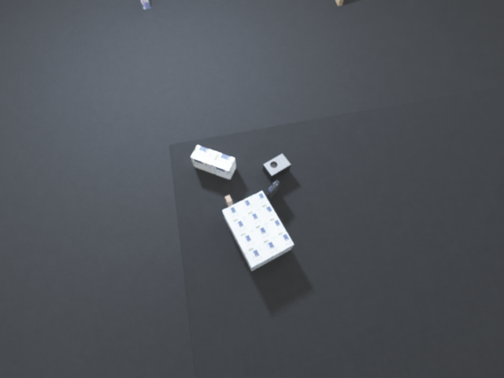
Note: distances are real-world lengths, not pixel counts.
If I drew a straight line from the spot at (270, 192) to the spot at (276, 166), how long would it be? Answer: Roughly 12 centimetres
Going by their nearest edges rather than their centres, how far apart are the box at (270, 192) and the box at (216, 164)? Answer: Roughly 15 centimetres
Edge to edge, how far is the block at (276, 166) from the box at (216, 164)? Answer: Roughly 10 centimetres
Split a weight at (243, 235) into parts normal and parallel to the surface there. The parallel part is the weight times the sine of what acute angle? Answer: Roughly 0 degrees
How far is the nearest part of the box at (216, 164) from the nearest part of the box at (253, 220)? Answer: Roughly 12 centimetres
